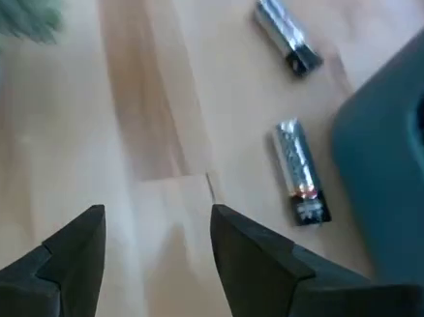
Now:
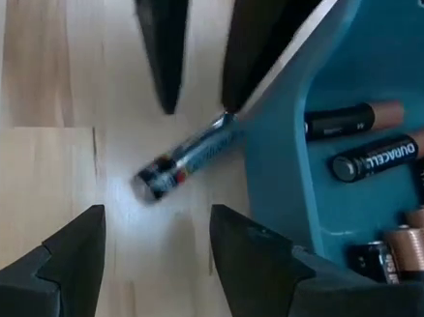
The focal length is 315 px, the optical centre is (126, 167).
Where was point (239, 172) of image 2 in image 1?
[339, 194]
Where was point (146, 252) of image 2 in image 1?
hidden
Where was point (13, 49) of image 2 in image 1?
[125, 113]
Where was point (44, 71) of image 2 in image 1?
[154, 128]
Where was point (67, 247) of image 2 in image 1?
on the gripper
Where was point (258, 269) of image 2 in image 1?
on the gripper
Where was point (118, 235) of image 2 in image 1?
hidden
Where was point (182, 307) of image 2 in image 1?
out of view
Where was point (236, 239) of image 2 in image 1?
on the gripper
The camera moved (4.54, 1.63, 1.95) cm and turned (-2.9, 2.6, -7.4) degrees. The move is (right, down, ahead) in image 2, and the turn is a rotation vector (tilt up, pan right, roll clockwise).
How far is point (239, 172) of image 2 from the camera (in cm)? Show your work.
Match in image 1: (339, 194)
Lens distortion: small
Without the rotation = (339, 194) rotated by (2.9, -2.6, 7.4) degrees = (314, 203)
Parallax in x = 314 − 239 = 75 px
Pixels from centre = 314 − 126 = 188 px
Depth = (focal length × move right − pixels from centre × move ahead) / parallax = (315 × 4.54 − 188 × 1.95) / 75 = (1430.1 − 366.6) / 75 = 1063.5 / 75 = 14.2 cm
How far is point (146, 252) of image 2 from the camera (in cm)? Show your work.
Match in image 1: hidden, so can't triangulate
Depth by eye ≈ 12.5 cm
